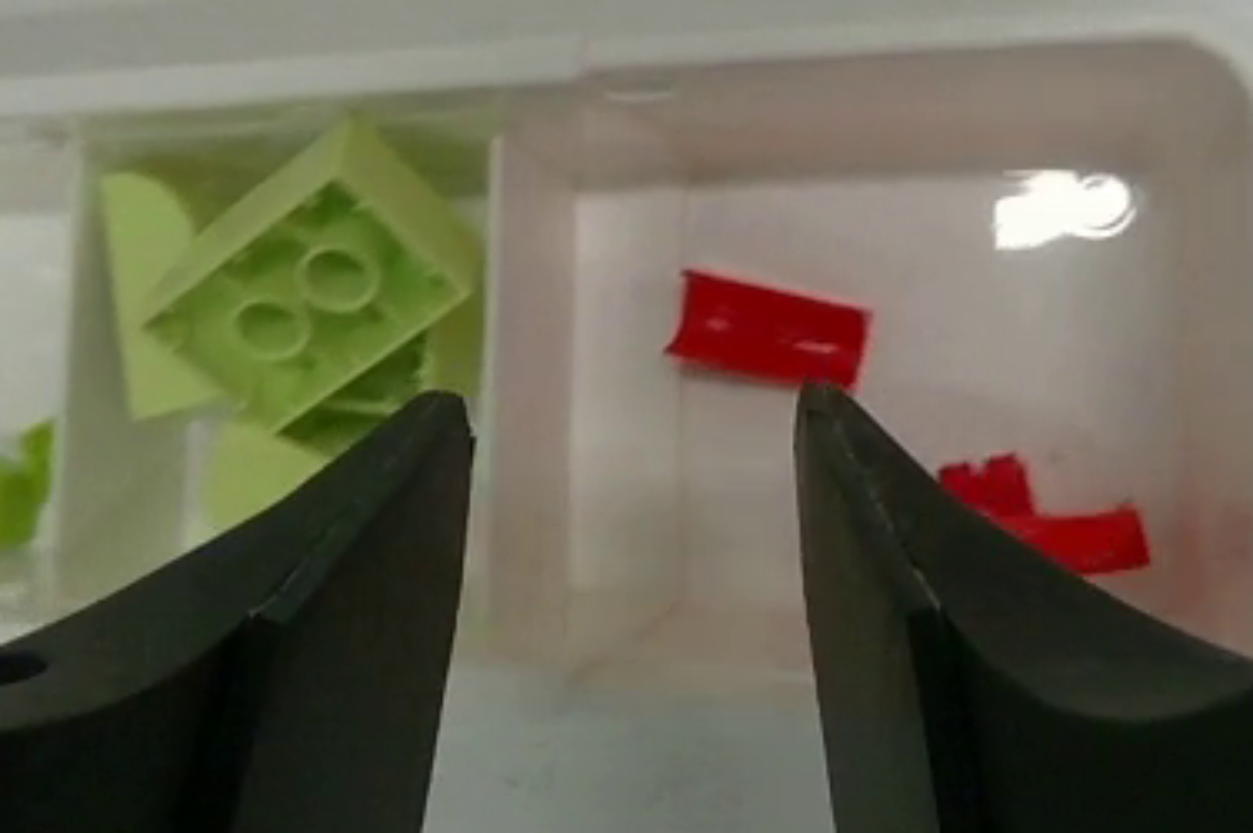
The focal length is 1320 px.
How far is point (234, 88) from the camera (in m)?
0.213
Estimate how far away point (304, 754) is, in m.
0.087
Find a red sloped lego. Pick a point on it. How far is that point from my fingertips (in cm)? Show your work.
Where the fingertips would meet: pixel (630, 417), depth ≈ 14.9 cm
Red sloped lego: pixel (761, 334), depth ≈ 23.4 cm
Forward = object depth − fingertip depth = 23.4 − 14.9 = 8.5 cm
Right of the fingertips ≈ 2.0 cm
Down from the fingertips ≈ -0.4 cm
Total distance = √(forward² + right² + down²) = √(8.5² + 2.0² + (-0.4)²) = 8.7 cm
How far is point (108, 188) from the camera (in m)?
0.246
